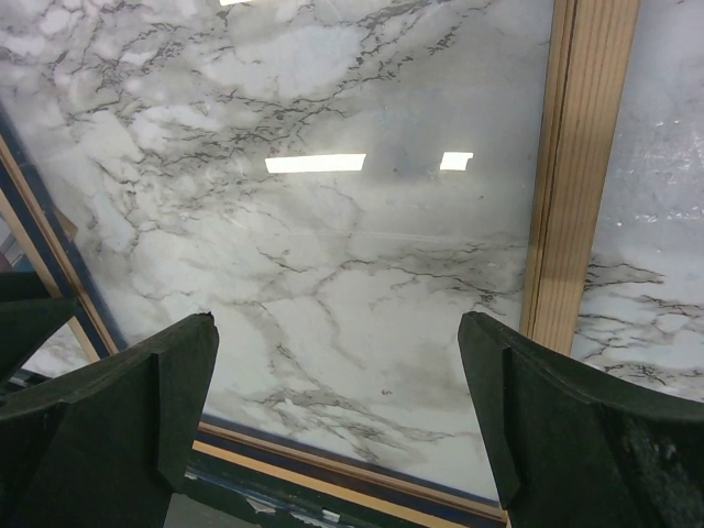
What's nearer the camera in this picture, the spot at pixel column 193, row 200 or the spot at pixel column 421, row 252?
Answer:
The spot at pixel column 421, row 252.
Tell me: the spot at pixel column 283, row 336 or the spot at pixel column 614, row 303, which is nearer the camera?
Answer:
The spot at pixel column 614, row 303.
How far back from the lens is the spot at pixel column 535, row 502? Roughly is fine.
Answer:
4 inches.
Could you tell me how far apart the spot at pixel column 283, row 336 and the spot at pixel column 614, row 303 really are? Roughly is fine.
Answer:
7 inches.
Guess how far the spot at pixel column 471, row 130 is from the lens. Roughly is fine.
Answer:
6 inches.
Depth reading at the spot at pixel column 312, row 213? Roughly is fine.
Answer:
8 inches.
